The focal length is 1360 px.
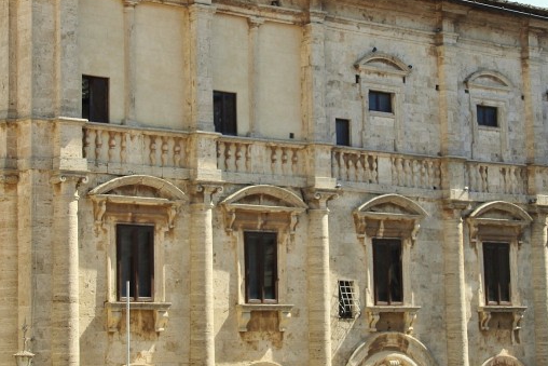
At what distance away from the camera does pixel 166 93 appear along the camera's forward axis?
1186 inches

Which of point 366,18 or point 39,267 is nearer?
point 39,267

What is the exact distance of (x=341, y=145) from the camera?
107 feet

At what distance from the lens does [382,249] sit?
33.0m

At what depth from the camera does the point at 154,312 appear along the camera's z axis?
1142 inches

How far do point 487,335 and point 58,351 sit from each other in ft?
38.9

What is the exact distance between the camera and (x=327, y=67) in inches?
1284

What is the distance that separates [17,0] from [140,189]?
15.7 feet

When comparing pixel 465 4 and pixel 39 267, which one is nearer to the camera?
pixel 39 267

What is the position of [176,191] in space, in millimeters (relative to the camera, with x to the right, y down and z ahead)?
(-2109, 184, 29491)

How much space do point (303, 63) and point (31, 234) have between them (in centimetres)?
816

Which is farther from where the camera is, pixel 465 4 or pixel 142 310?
pixel 465 4

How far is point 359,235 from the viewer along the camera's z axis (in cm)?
3247

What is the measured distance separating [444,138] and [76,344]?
1143 centimetres

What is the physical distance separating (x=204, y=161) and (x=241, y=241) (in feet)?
6.72

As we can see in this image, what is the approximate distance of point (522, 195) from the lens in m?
35.7

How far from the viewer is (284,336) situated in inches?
1221

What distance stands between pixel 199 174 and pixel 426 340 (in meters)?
7.73

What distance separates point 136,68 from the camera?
29.7 meters

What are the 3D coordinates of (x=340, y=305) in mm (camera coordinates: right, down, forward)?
(1553, 2848, 31987)

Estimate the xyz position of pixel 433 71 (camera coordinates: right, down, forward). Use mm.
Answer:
(4058, -2832, 34575)
